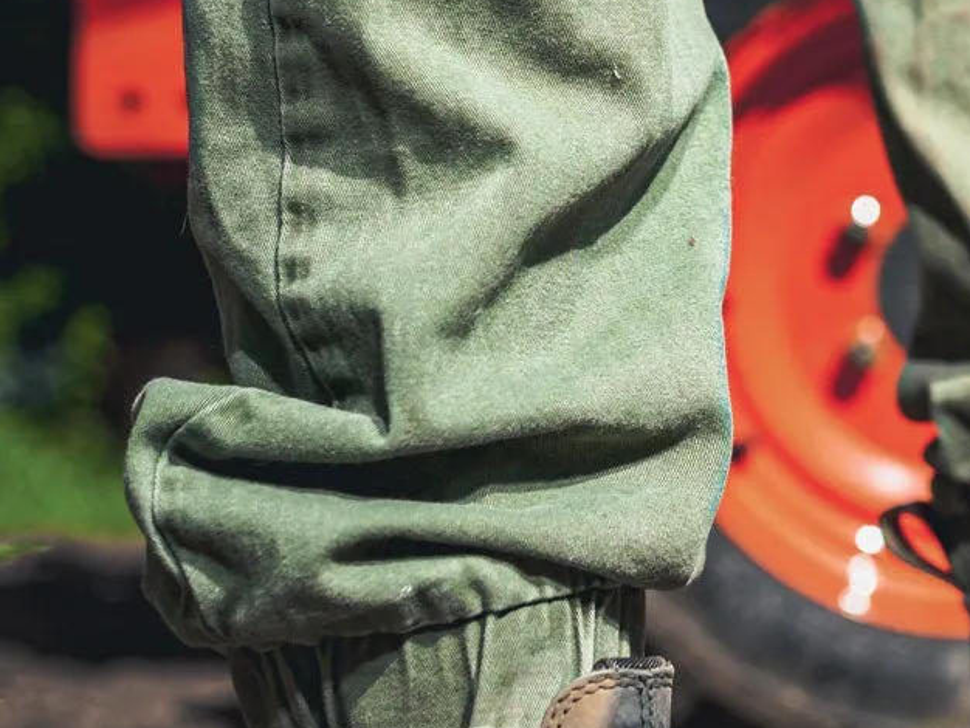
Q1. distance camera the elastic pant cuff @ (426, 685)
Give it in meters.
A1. Close to 0.905 meters.

